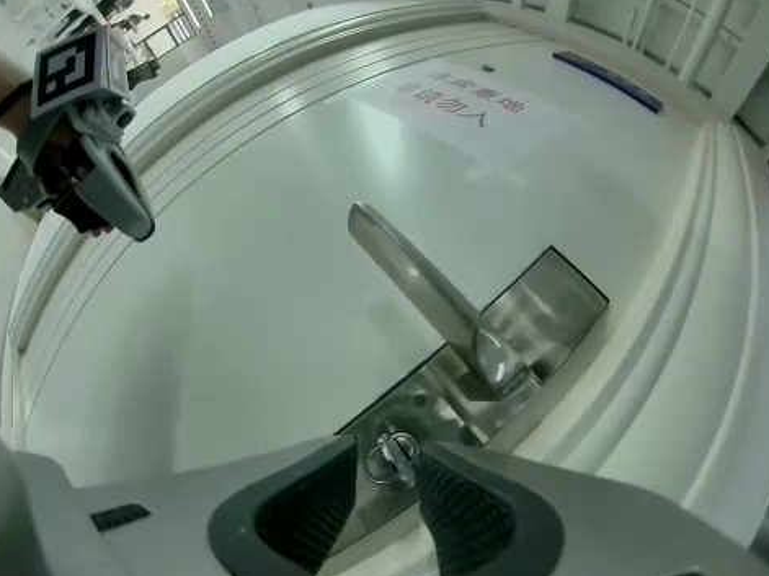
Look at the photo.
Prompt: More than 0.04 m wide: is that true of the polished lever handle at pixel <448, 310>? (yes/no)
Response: no

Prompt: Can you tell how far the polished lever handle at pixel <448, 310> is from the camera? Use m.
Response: about 0.115 m

